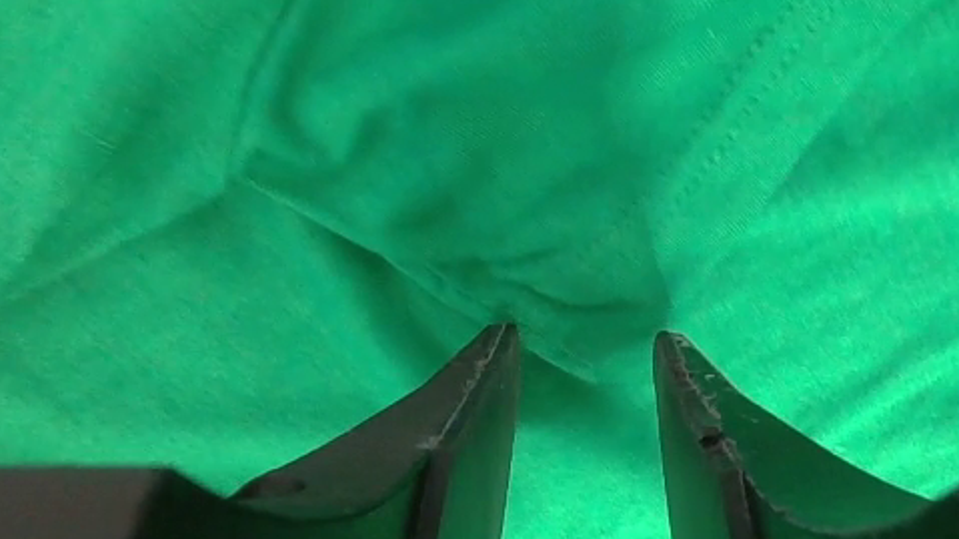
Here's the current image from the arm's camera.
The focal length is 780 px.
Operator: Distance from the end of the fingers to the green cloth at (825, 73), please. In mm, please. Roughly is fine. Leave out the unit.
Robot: 68
